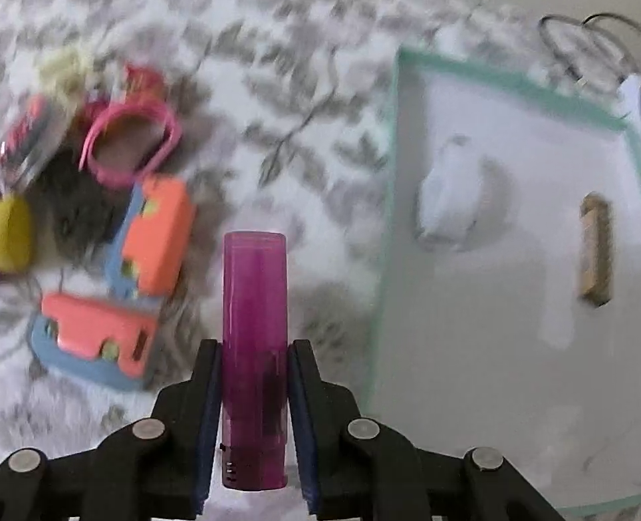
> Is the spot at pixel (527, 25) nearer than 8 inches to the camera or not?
Nope.
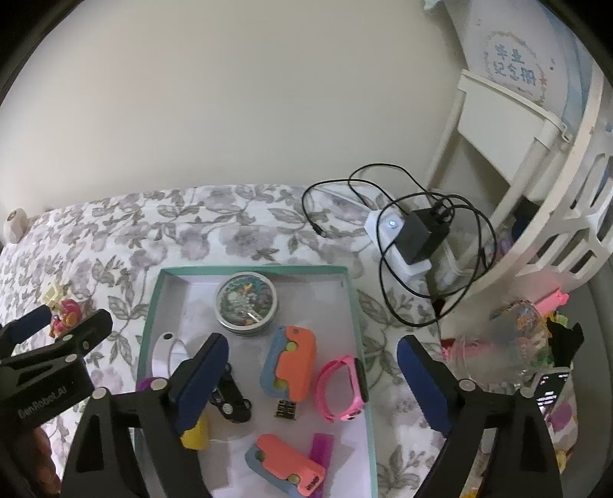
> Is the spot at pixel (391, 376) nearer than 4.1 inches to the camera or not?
Nope.
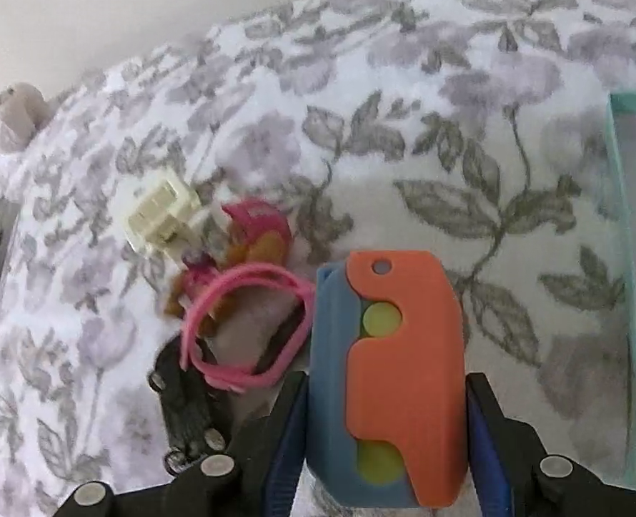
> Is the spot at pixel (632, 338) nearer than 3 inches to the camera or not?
Nope.
